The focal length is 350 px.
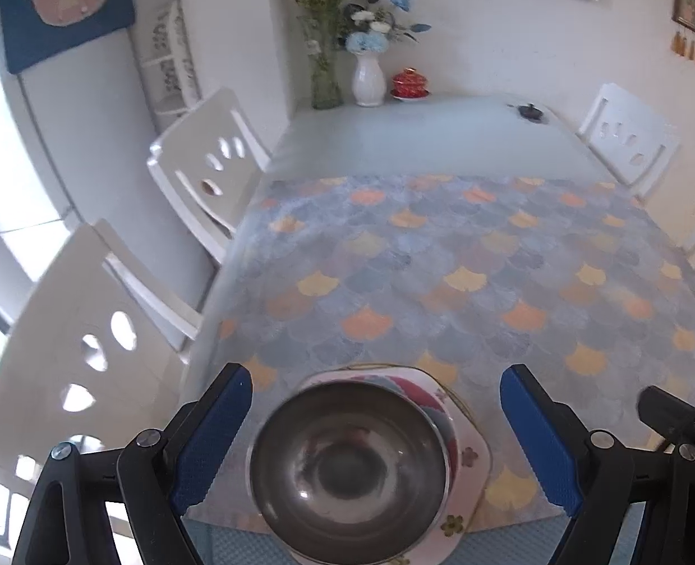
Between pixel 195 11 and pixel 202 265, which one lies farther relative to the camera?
pixel 202 265

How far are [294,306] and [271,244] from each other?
0.129m

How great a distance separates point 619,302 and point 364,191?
0.447 meters

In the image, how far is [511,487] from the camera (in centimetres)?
25.2

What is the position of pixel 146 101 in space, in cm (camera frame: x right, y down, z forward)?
(-70.8, -60.9, 91.9)

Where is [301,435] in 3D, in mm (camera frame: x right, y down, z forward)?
(-30, 95, 199)

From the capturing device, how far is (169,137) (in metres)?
0.494

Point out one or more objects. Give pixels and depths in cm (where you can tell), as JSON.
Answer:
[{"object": "steel bowl", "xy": [350, 465], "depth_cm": 19.9}, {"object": "stacked dishes", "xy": [461, 451]}]

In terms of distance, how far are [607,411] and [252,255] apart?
0.508 metres

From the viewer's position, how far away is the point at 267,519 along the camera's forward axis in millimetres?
157

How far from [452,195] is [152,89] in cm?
104.8

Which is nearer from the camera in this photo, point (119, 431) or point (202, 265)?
point (119, 431)

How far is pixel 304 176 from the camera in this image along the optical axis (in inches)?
25.11

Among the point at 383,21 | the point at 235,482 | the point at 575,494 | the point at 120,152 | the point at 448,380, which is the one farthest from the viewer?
the point at 120,152

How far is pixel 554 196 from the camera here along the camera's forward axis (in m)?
0.534

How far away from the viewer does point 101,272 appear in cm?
36.4

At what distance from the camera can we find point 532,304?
38.5 centimetres

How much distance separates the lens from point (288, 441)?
7.65 inches
